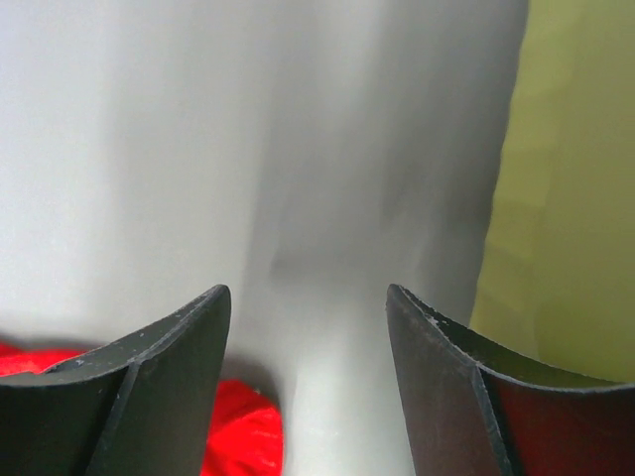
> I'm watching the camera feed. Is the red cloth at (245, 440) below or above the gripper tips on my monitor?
below
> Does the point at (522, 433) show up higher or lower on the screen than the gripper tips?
lower
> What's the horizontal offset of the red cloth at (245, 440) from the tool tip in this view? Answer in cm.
3.0 left
